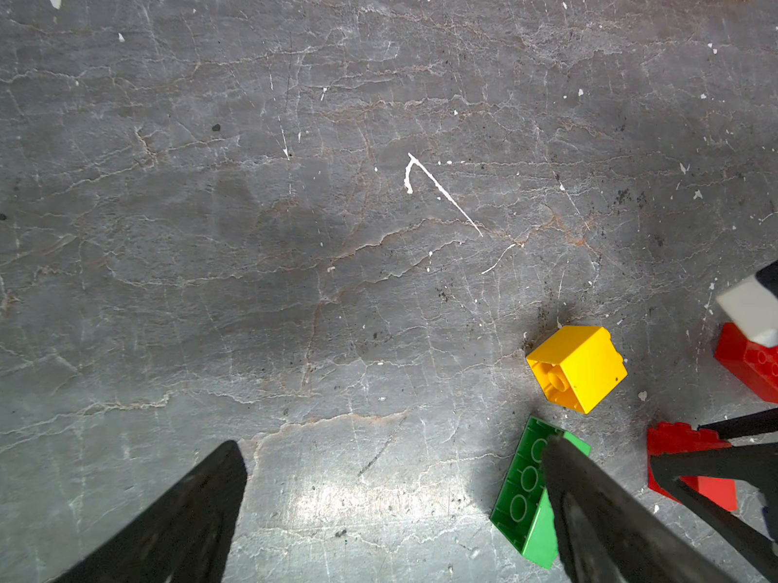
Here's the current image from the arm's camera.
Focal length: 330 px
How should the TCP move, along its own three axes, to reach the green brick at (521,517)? right by 6.9 cm, down by 10.2 cm, forward by 4.2 cm
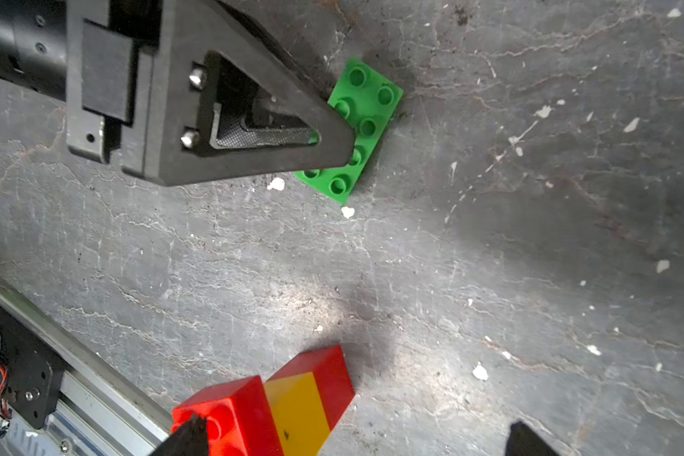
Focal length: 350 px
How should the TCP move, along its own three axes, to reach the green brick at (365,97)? right by 0.1 cm, up by 7.0 cm, forward by 12.8 cm
